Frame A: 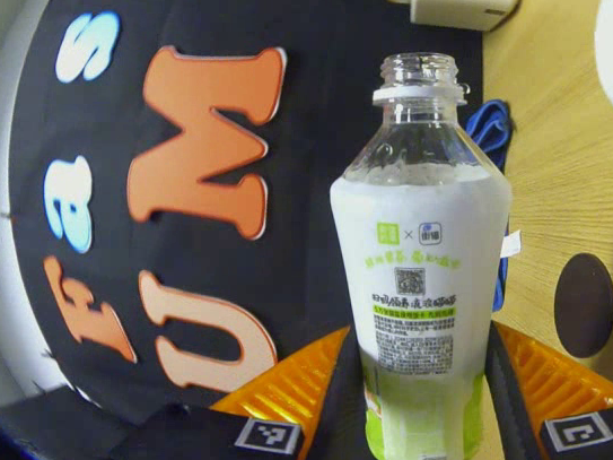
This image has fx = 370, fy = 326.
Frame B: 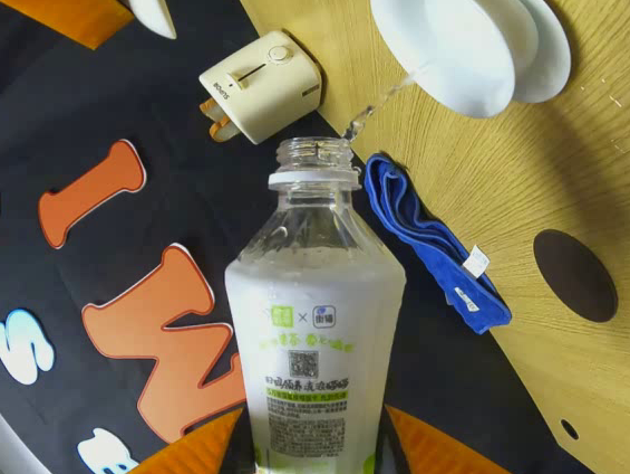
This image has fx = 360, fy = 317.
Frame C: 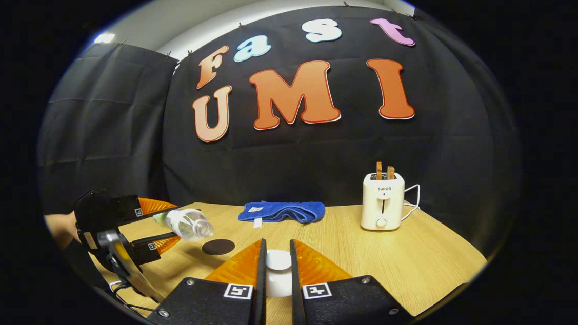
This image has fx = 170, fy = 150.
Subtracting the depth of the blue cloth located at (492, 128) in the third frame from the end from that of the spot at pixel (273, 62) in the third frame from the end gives nineteen centimetres.
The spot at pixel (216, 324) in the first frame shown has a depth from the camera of sixty-four centimetres.
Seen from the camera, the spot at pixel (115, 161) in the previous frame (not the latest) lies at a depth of sixty-eight centimetres.
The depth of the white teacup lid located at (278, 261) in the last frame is eleven centimetres.
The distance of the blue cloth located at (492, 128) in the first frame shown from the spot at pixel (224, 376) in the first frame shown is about sixty-eight centimetres.
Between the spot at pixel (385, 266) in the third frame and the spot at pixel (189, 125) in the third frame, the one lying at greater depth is the spot at pixel (189, 125) in the third frame.
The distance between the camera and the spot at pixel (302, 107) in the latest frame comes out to sixty centimetres.
